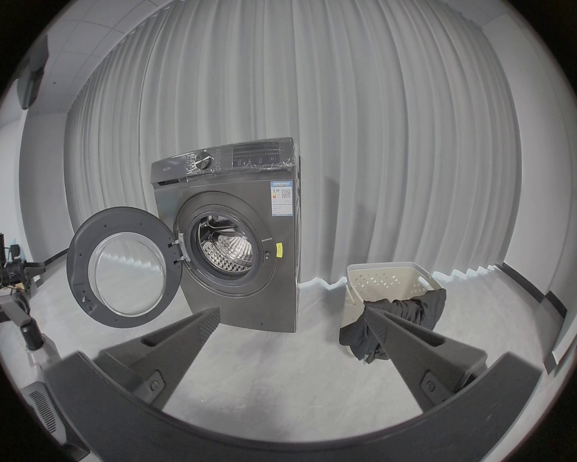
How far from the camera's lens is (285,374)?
0.506 m

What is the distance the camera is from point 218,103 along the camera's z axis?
31.59 inches

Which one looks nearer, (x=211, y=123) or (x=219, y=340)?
(x=219, y=340)

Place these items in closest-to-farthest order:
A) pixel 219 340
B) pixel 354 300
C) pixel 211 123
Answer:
1. pixel 354 300
2. pixel 219 340
3. pixel 211 123

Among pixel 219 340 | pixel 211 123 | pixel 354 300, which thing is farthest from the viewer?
pixel 211 123

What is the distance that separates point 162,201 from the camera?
0.540 meters

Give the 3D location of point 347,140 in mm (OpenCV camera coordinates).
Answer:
(322, -497, 756)

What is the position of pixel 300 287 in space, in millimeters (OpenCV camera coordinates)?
(85, 399, 1075)

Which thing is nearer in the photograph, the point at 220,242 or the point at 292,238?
the point at 292,238

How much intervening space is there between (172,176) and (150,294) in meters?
0.462

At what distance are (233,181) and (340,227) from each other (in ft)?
2.218

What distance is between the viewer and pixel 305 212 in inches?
36.19

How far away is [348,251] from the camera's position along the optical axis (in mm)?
1038

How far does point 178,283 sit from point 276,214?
1.740 feet

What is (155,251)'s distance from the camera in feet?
1.582

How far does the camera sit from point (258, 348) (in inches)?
24.88

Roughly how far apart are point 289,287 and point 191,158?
1.994 feet

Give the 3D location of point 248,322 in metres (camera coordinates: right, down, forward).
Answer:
(-0.202, 0.457, 0.703)

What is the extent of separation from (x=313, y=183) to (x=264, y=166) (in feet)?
1.626

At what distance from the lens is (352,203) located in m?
0.912

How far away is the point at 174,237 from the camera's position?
568mm

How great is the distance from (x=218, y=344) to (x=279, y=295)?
1.421 feet

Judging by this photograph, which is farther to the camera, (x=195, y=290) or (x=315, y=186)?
(x=315, y=186)
